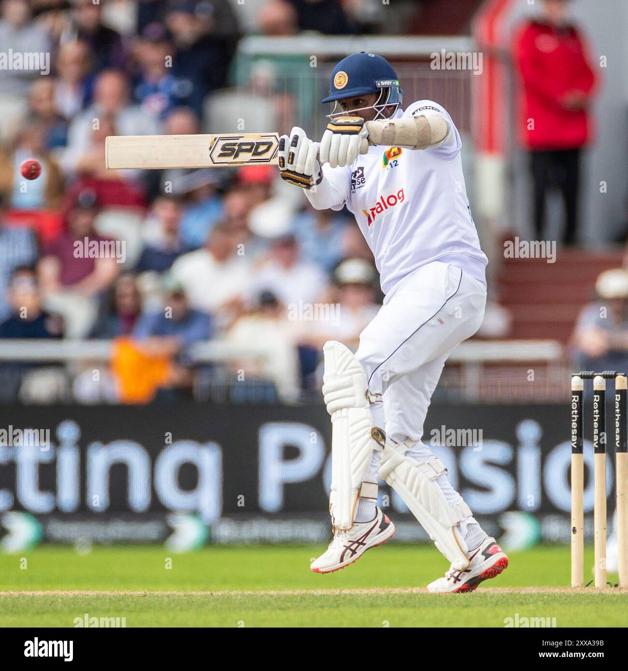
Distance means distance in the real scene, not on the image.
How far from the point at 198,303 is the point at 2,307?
172cm

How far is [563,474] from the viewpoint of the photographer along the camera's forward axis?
408 inches

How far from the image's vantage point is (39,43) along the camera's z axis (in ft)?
44.8

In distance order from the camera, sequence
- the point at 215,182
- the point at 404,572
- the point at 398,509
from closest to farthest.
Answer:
the point at 404,572, the point at 398,509, the point at 215,182

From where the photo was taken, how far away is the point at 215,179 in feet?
41.1

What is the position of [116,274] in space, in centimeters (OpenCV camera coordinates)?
(-178, -55, 1175)

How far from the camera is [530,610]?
598 cm

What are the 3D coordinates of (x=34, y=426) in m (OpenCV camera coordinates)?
(-2.23, 0.72, 10.39)

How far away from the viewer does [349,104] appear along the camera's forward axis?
20.9 feet

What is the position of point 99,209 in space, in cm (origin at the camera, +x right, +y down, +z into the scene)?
(-203, -119, 1233)

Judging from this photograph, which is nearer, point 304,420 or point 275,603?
point 275,603

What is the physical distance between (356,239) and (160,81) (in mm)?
2780

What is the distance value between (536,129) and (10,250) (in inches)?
206

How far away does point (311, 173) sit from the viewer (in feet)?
20.6

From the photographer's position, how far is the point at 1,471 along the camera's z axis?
10312 mm

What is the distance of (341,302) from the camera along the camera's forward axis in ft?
36.5

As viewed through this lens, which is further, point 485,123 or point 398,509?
point 485,123

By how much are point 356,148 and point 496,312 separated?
6847 mm

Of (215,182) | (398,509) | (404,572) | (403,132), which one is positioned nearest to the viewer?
(403,132)

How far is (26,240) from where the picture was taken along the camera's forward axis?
12.1 m

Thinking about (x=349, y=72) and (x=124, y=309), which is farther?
(x=124, y=309)

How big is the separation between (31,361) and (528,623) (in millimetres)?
6146

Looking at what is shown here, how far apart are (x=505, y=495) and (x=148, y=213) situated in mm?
4451
